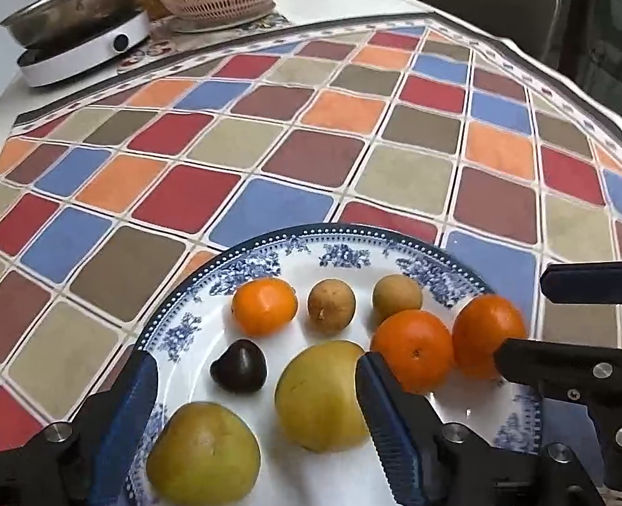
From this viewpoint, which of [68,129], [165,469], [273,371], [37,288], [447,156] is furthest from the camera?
[68,129]

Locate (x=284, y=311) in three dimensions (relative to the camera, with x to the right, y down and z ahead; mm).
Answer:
(-13, 30, 195)

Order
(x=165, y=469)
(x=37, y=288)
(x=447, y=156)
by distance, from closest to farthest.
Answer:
(x=165, y=469) → (x=37, y=288) → (x=447, y=156)

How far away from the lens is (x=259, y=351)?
0.184 m

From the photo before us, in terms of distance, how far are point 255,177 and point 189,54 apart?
322mm

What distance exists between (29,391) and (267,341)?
15.8 cm

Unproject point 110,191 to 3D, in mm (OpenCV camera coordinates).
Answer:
(-170, -55, 296)

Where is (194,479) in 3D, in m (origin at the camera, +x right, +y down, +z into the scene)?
(-0.041, 0.085, 0.121)

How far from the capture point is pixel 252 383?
175mm

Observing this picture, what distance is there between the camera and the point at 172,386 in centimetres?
18.1

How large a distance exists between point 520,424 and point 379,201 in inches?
6.88

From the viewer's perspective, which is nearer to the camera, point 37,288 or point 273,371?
point 273,371

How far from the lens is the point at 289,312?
0.197 m

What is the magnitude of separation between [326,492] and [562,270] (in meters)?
0.148

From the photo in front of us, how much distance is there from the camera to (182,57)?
1.557 feet

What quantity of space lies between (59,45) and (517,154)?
25.26 inches

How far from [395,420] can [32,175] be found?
417mm

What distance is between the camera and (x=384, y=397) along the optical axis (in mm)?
97

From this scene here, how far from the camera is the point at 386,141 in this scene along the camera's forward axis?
31.7 cm

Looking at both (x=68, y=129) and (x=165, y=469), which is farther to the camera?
(x=68, y=129)

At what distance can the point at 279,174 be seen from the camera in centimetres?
29.4

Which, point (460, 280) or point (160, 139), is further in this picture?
point (160, 139)

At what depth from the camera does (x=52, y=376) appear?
19.0 cm
